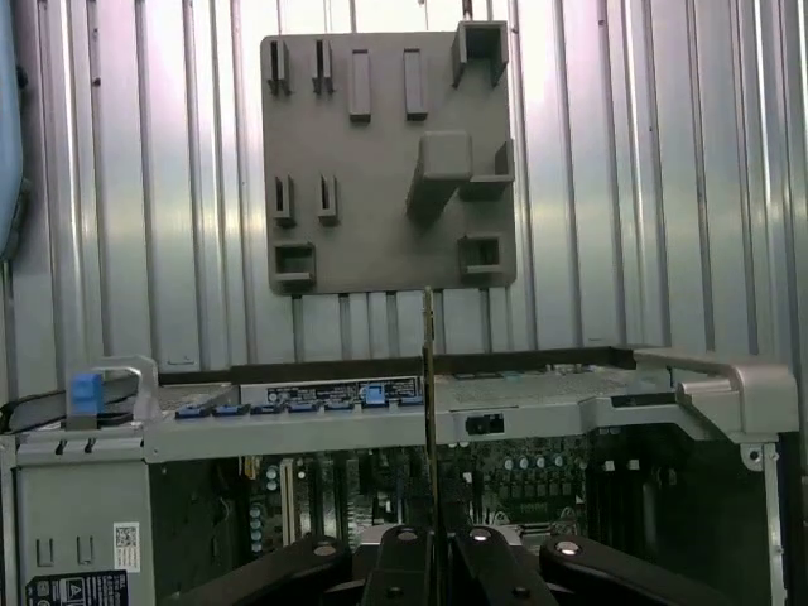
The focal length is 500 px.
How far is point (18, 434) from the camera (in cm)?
24.8
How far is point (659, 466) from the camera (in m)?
0.386
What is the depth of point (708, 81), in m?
0.438
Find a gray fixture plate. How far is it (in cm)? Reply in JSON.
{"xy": [374, 249], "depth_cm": 41.7}
